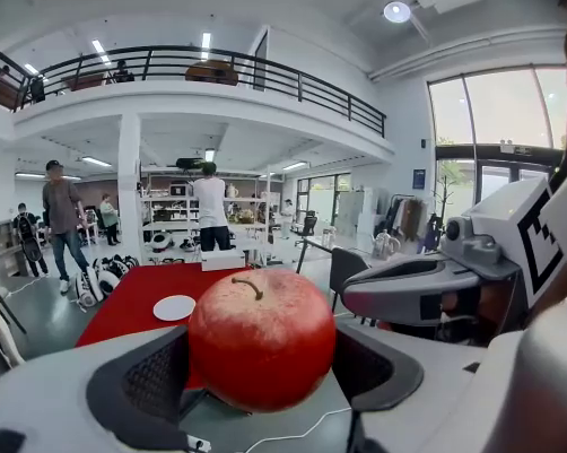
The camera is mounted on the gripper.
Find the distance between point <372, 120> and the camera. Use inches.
It's about 151.8 in away.
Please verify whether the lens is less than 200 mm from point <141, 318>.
no
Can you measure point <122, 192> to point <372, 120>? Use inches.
Roughly 211.5 in.
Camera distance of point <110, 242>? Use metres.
Approximately 3.331 m.
